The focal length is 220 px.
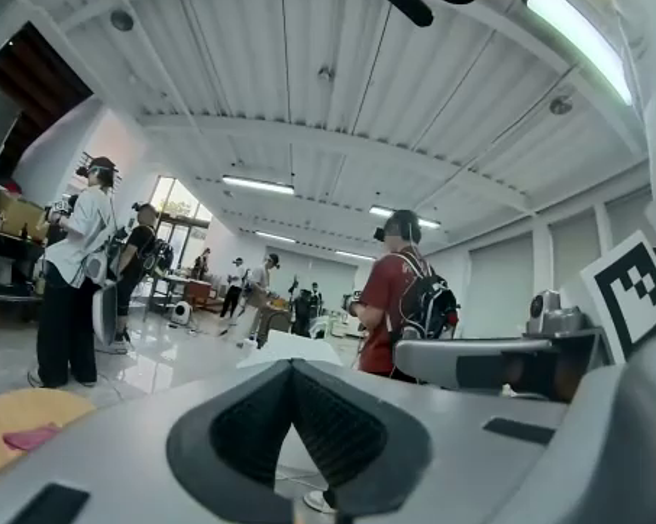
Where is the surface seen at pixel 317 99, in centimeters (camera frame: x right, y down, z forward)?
(-4.4, -155.7, 181.2)

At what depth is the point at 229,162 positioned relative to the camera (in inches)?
122.02

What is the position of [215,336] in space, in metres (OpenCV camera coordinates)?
(-1.824, 1.262, 3.203)

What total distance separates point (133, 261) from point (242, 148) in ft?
6.82

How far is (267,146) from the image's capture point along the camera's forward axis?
8.688 ft

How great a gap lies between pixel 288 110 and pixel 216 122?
88.9 cm

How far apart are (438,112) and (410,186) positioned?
53.03 inches

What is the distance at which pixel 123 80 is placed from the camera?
1.30 m

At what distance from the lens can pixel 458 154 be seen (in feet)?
7.24

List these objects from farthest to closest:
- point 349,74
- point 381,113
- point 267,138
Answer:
point 267,138 → point 381,113 → point 349,74

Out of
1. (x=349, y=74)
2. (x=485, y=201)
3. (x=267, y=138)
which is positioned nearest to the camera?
(x=349, y=74)

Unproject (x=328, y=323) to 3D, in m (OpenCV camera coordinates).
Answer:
(0.016, 1.082, 3.809)

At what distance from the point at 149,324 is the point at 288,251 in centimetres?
307.7

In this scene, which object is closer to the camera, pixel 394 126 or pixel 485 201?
pixel 394 126

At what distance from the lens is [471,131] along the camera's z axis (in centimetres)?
184.5

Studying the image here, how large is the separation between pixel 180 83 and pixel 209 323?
13.051ft

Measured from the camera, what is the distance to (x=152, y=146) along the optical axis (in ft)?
7.52

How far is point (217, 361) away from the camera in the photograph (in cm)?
229.9

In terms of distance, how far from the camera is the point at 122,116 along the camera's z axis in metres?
1.62

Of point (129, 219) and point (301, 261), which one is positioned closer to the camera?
point (129, 219)

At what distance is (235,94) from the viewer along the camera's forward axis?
1.77 m

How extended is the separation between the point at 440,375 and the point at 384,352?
0.84m

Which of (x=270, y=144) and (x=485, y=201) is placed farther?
(x=485, y=201)
